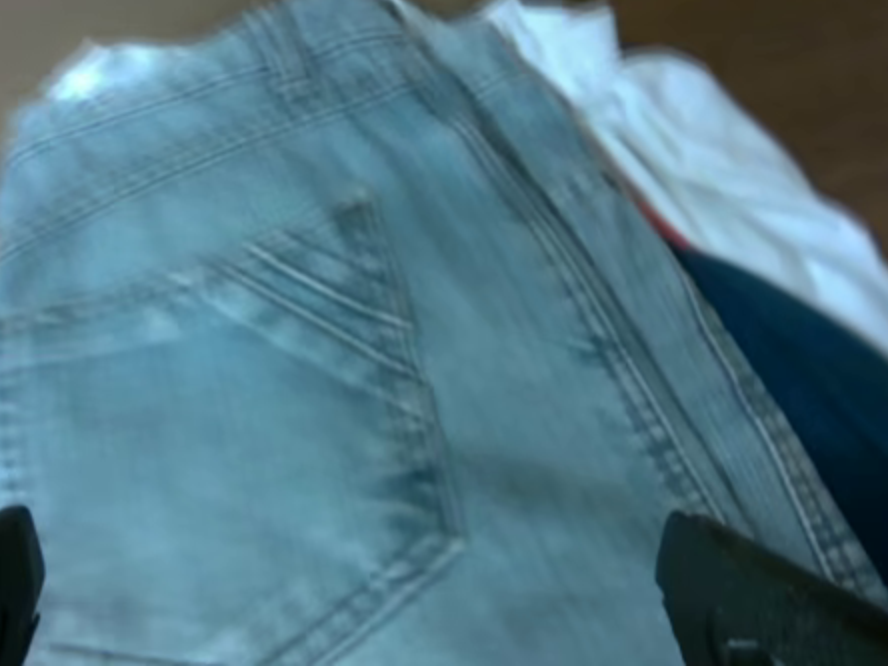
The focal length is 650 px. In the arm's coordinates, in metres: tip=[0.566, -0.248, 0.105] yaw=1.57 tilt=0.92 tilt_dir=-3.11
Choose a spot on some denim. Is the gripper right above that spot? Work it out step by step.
Denim: pixel (359, 393)
Going straight down, the gripper lands at: (380, 587)
Offset right in the picture: about -0.005 m
Offset up in the picture: about 0.051 m
Picture right, in the arm's axes = (cos(yaw), sin(yaw)) = (cos(1.57), sin(1.57)) = (0.001, 1.000)
Picture up, in the arm's axes = (-sin(yaw), cos(yaw)) = (-1.000, 0.001)
Move = offset right * picture right + offset up * picture up = -0.005 * (0.001, 1.000) + 0.051 * (-1.000, 0.001) = (-0.051, -0.005) m
Target = tip + move = (0.566, -0.248) + (-0.051, -0.005) = (0.515, -0.253) m
Length of the move = sqrt((-0.051)^2 + (-0.005)^2) = 0.051 m
Lined up (within 0.02 m)? 0.051 >= 0.02, so no
